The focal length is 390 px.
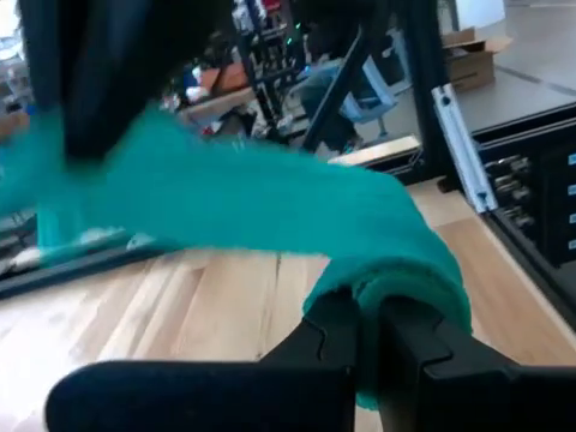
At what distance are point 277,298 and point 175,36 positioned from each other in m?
0.30

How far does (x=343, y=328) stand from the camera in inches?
2.70

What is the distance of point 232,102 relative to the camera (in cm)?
194.4

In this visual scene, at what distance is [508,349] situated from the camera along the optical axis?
0.819ft

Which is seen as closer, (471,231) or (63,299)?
(471,231)

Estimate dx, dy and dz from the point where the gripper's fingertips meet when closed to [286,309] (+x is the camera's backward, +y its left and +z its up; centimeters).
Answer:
(-26.2, 2.0, -6.8)

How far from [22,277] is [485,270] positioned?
65.0 cm

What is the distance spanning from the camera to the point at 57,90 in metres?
0.12

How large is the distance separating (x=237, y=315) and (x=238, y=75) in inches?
72.96

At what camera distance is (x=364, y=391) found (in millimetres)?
83

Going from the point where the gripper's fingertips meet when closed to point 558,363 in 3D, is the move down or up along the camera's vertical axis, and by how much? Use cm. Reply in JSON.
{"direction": "down", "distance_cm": 7.3}

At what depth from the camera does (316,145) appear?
478mm

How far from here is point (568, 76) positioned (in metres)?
2.70

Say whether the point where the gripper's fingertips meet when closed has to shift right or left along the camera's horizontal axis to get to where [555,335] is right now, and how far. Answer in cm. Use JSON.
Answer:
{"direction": "right", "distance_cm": 16.1}

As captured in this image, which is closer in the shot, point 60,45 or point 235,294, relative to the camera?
point 60,45

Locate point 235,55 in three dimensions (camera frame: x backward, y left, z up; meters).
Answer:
(-2.119, 0.275, 0.861)

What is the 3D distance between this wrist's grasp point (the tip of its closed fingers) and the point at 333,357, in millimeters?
50

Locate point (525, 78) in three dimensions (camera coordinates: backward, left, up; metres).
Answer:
(-2.955, -1.901, 1.104)

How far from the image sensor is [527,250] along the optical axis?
12.70 inches

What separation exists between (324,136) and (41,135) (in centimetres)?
38.9

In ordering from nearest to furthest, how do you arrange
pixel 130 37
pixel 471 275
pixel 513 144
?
pixel 130 37 → pixel 471 275 → pixel 513 144

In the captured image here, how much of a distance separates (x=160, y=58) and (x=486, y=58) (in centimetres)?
364.2

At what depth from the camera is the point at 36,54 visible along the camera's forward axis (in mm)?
118

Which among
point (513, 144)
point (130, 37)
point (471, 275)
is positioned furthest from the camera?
point (513, 144)

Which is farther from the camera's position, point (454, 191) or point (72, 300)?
point (72, 300)

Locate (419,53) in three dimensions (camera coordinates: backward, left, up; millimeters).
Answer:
(-421, -146, 181)

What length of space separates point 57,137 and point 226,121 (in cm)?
234.5
